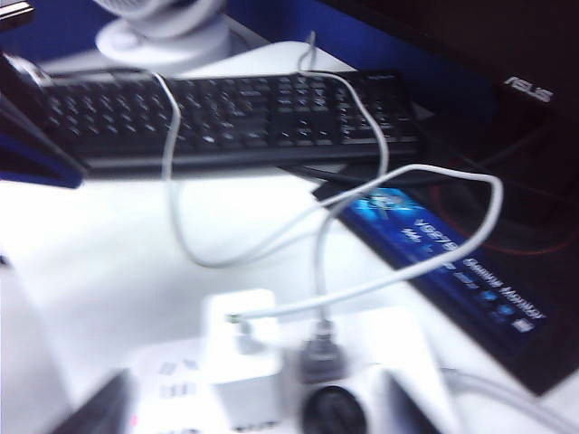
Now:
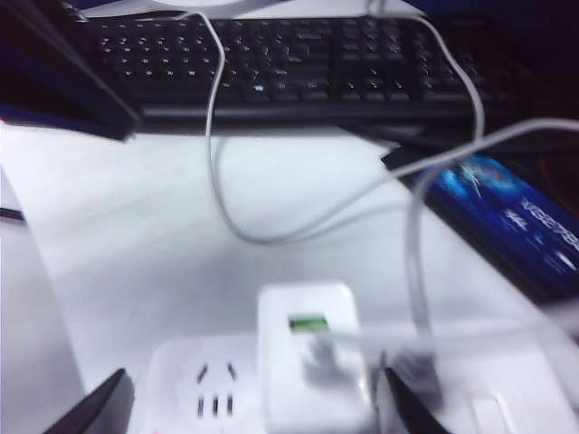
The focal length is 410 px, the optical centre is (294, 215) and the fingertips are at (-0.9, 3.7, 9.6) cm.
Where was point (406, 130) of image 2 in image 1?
[330, 169]
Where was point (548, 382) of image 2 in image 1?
[422, 350]
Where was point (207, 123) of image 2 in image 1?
[167, 170]
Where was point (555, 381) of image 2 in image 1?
[429, 349]
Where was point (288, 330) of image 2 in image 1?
[226, 321]
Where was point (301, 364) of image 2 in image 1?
[235, 341]
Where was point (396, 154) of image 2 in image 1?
[323, 188]
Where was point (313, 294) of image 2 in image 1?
[244, 296]
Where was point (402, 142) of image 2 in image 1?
[327, 178]
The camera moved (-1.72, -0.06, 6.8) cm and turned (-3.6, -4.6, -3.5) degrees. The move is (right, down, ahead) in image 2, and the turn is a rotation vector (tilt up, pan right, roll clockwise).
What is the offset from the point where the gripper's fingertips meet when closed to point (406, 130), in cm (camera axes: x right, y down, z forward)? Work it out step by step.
Match in image 1: (330, 169)
Lens distortion: small
With the camera's turn undone = (330, 169) rotated by (3.6, 4.6, 3.5) degrees = (368, 145)
Shift in x = 368 − 406 = -38 px
Pixels from centre = 368 − 294 = 74 px
Depth = (focal length × move right − pixels from centre × move ahead) / shift = (410 × (-1.72) − 74 × 6.8) / (-38) = (-705.2 − 503.2) / (-38) = -1208.4 / (-38) = 31.8 cm
Right of the camera = (x − centre x) × depth / focal length = (406 − 294) × 31.8 / 410 = 8.7 cm
Down from the camera = (y − centre y) × depth / focal length = (130 − 215) × 31.8 / 410 = -6.6 cm
From the fingertips = (right, down, depth) − fingertips = (8.7, -6.6, 31.8) − (-0.9, 3.7, 9.6) = (9.6, -10.3, 22.2) cm
Between the fingers? no
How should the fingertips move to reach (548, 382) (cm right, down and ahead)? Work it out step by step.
Match in image 1: (422, 350)
Lens distortion: small
With the camera's turn undone = (422, 350) rotated by (3.6, 4.6, 3.5) degrees = (448, 334)
Shift in x = 448 − 548 = -100 px
Pixels from centre = 448 − 294 = 154 px
Depth = (focal length × move right − pixels from centre × move ahead) / shift = (410 × (-1.72) − 154 × 6.8) / (-100) = (-705.2 − 1047.2) / (-100) = -1752.4 / (-100) = 17.5 cm
Right of the camera = (x − centre x) × depth / focal length = (548 − 294) × 17.5 / 410 = 10.8 cm
Down from the camera = (y − centre y) × depth / focal length = (382 − 215) × 17.5 / 410 = 7.1 cm
From the fingertips = (right, down, depth) − fingertips = (10.8, 7.1, 17.5) − (-0.9, 3.7, 9.6) = (11.7, 3.4, 7.9) cm
Between the fingers? no
